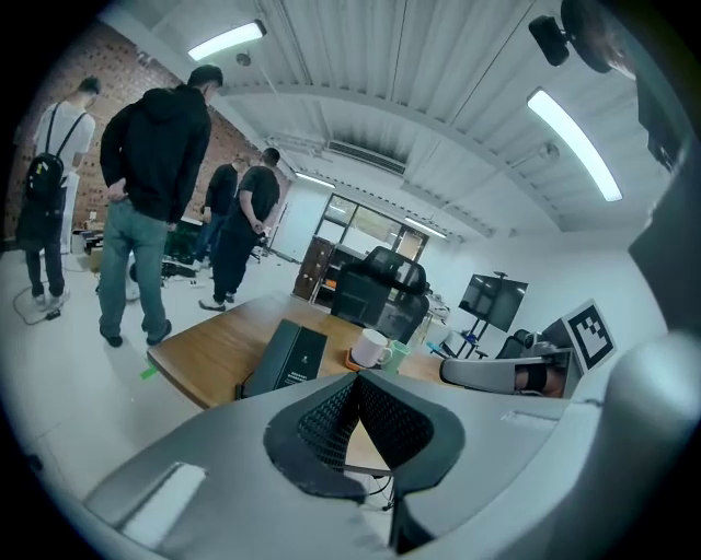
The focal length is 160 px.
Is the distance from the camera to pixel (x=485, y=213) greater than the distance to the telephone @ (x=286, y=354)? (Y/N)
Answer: Y
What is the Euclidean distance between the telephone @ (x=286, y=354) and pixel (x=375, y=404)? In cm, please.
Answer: about 27.5 centimetres
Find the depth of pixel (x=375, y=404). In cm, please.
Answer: about 8.1 centimetres
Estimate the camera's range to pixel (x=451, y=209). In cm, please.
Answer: about 288.1 centimetres
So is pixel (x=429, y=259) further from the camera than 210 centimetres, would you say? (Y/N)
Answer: Y
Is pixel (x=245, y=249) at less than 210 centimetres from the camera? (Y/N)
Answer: Y
